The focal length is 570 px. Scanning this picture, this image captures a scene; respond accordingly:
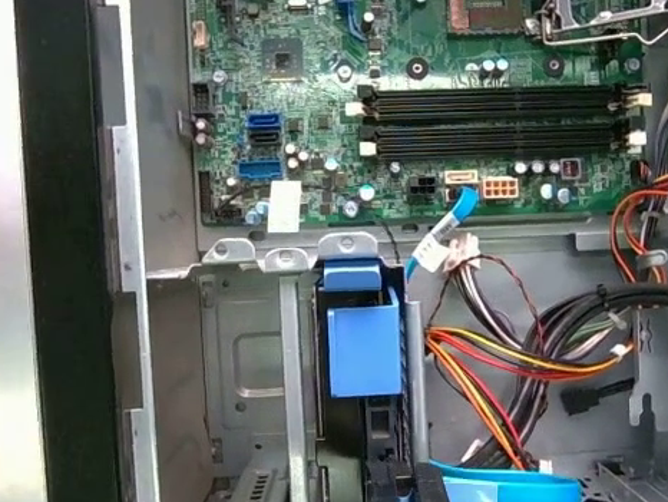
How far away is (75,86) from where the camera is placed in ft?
0.493

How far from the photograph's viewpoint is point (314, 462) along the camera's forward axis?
0.559ft

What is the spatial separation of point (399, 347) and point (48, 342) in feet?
0.310

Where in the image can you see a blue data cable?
(501,489)

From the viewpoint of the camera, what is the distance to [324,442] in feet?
0.556

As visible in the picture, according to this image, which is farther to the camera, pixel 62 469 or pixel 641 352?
pixel 641 352

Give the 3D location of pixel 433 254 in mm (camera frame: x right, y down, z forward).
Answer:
(45, 2, 254)

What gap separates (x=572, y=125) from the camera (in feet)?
0.976

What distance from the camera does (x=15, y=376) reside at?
0.328 m

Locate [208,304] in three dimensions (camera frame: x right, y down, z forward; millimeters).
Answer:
(-69, 30, 321)

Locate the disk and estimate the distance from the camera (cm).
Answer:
(364,354), 16.5 cm

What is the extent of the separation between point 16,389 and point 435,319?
24.0 centimetres

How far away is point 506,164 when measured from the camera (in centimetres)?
30.2

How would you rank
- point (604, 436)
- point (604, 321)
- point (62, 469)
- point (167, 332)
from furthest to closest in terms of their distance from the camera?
point (604, 436), point (604, 321), point (167, 332), point (62, 469)

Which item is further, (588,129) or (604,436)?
(604,436)

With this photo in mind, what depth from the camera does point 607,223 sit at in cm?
31.1

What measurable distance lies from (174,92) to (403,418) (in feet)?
0.640

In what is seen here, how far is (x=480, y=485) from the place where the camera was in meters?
0.159

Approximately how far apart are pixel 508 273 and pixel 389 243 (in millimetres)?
70
